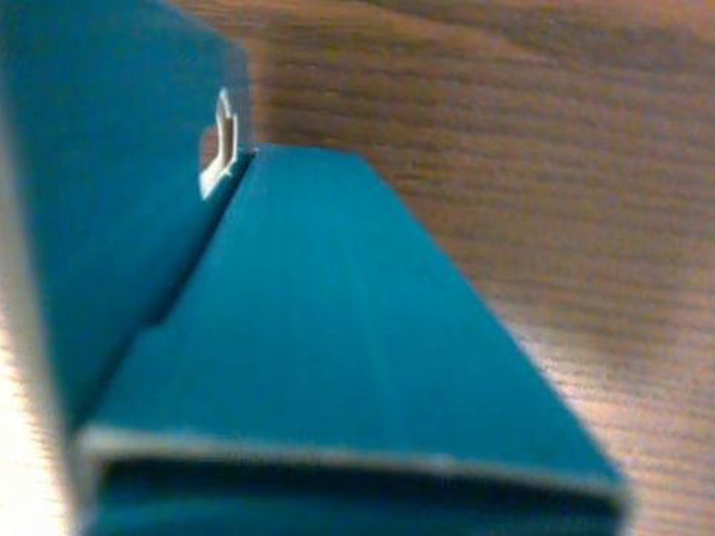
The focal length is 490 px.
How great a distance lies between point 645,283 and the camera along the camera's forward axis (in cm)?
9.6

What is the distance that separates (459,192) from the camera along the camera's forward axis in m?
0.091

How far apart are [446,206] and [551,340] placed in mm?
36

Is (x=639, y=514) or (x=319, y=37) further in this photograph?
(x=639, y=514)

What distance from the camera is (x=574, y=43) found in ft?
0.270

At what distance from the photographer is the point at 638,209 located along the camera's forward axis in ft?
0.300

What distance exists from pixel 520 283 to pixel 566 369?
0.022m

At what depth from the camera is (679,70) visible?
0.083 metres

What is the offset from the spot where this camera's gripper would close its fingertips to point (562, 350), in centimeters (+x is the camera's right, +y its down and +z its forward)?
(4.9, -1.7, 0.7)

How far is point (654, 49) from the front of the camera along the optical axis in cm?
8.2

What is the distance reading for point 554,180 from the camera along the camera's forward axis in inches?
3.54

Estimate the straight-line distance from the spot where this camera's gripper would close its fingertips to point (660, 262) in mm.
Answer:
74

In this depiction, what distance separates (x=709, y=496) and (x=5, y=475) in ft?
0.561

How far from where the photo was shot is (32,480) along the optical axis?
4.68 inches

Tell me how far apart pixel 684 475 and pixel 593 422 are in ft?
0.085

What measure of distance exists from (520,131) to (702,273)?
0.147ft

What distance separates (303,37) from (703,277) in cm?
8.7

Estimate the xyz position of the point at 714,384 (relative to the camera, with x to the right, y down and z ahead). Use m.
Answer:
(0.073, 0.024, 0.103)

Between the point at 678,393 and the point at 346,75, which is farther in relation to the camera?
the point at 678,393

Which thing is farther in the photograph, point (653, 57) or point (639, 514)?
point (639, 514)

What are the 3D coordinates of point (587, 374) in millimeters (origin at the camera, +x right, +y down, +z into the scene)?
(47, 22, 103)

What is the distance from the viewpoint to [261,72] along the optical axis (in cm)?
8.4

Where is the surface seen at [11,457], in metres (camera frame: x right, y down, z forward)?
(-0.089, 0.049, 0.116)

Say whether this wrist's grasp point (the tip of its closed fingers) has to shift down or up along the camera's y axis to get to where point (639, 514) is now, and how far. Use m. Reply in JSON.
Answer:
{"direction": "down", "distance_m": 0.023}
